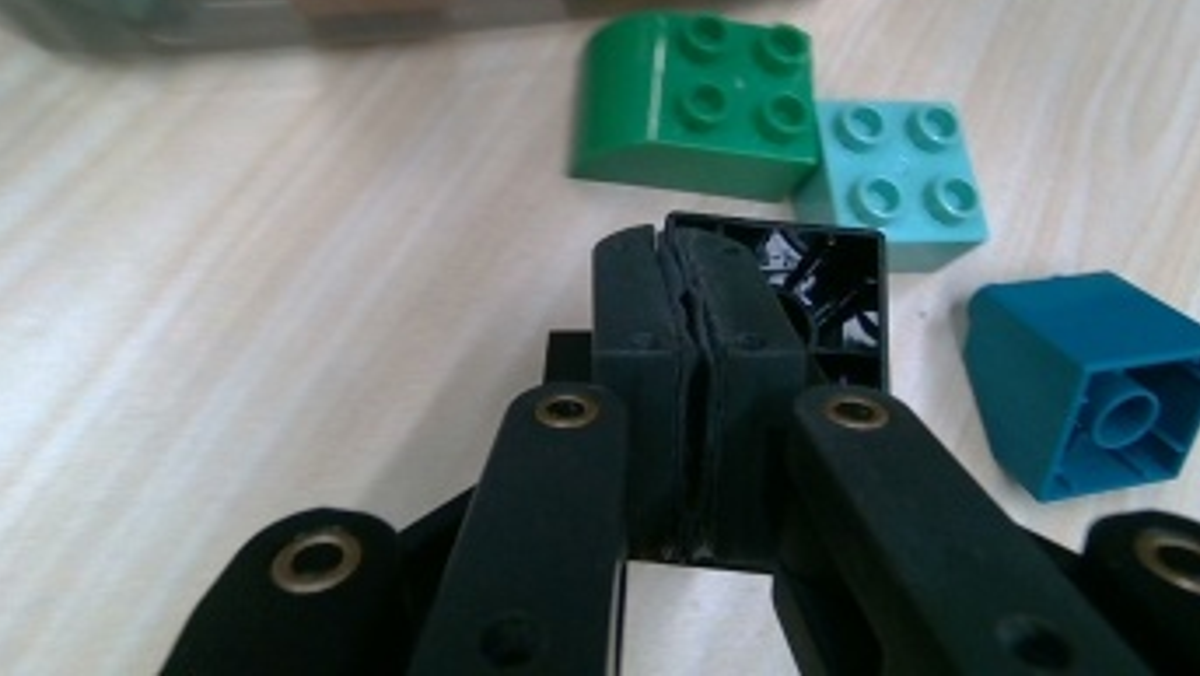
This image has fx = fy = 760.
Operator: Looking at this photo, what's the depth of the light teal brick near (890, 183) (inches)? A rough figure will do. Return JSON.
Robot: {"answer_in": 6}
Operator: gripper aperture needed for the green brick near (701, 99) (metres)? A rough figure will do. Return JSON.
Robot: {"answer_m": 0.05}
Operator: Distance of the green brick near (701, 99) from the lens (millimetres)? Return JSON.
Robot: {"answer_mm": 151}
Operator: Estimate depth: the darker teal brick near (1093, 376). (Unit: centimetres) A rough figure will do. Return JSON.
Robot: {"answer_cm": 14}
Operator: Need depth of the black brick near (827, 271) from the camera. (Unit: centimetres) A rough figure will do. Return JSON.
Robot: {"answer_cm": 12}
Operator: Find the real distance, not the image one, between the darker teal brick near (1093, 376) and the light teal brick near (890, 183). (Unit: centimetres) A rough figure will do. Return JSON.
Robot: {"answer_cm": 5}
